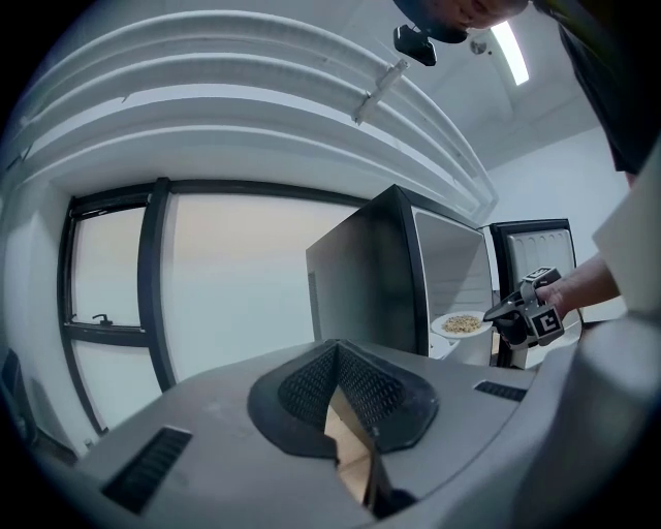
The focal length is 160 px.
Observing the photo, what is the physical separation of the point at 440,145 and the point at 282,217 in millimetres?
1296

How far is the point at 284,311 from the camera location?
0.851m

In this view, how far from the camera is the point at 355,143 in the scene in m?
0.880

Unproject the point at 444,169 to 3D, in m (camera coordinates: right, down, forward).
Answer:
(1.006, -0.852, 1.112)

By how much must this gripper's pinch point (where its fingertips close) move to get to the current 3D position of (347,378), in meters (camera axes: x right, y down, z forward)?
(0.002, 0.025, -0.017)

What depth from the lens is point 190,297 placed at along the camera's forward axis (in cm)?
64.8

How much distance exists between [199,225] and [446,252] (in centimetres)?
116.7

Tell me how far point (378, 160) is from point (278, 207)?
796 mm

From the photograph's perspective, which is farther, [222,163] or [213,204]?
[213,204]

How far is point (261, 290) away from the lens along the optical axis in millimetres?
818

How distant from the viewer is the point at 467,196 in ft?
5.203

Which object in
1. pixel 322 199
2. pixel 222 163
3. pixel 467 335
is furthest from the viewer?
pixel 322 199

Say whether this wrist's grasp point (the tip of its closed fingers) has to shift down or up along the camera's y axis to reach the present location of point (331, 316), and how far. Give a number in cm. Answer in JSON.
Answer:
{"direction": "down", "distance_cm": 5.8}

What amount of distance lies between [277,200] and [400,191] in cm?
95.3

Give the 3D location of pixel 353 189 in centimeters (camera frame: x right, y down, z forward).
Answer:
(15.1, -55.5, 109.6)

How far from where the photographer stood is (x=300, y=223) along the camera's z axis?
98.8 cm

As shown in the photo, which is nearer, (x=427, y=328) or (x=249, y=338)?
(x=427, y=328)

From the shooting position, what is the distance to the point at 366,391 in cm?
7.6

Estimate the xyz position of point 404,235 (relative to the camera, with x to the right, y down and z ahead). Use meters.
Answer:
(0.075, -0.031, 0.157)

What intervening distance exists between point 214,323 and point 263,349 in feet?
0.995

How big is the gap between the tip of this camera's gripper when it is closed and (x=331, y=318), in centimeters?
21.9

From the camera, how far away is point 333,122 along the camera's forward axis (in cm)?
71.0

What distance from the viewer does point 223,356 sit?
2.182 feet

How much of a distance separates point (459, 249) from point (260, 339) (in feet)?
3.210

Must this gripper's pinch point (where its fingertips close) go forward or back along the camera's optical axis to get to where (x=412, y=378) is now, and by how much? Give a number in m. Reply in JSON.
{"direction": "back", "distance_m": 0.052}

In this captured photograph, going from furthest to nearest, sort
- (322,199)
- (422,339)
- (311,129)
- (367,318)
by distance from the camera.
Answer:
(322,199) → (311,129) → (367,318) → (422,339)

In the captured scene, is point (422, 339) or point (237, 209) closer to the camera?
point (422, 339)
